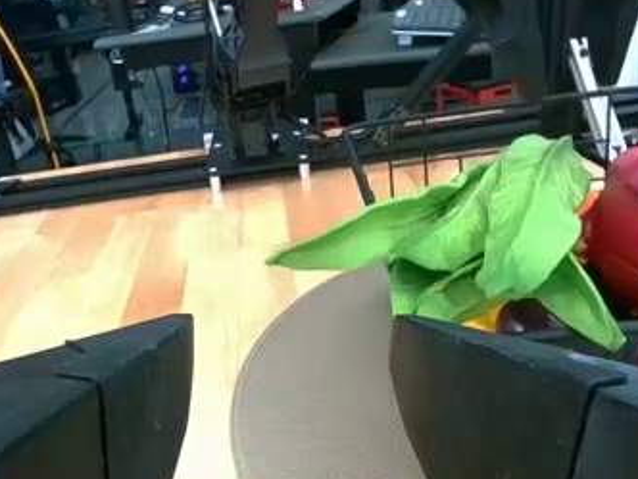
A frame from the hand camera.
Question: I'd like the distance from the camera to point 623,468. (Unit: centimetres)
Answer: 6.2 centimetres.

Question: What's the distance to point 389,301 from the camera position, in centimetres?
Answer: 47.0 centimetres.

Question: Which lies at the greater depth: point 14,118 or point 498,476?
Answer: Point 14,118.

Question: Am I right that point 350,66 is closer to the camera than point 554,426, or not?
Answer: No.

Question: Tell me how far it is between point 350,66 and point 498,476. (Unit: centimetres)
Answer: 106.3 centimetres.

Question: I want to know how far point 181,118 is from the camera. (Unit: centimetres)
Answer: 324.5 centimetres.

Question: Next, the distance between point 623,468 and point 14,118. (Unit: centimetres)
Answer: 237.2 centimetres.

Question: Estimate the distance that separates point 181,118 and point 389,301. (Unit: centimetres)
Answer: 296.6 centimetres.

